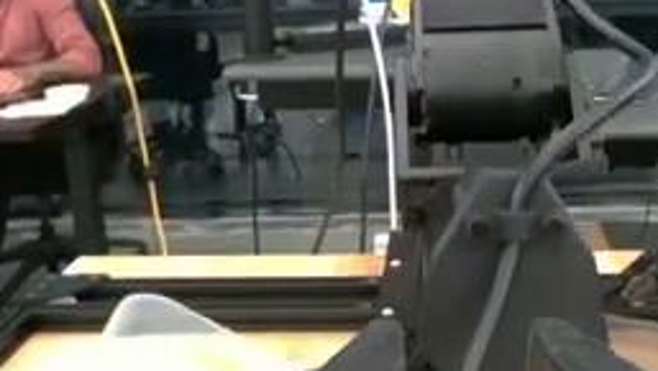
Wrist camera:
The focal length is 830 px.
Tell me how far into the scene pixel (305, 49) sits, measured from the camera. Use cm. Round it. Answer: approx. 126 cm
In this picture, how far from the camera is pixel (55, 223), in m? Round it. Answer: approx. 2.60 m
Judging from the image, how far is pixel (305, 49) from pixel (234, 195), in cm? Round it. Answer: approx. 237 cm
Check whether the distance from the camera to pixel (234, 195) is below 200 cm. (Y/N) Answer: N
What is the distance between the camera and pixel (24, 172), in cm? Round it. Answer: approx. 234 cm
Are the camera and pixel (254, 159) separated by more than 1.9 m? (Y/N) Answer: Y
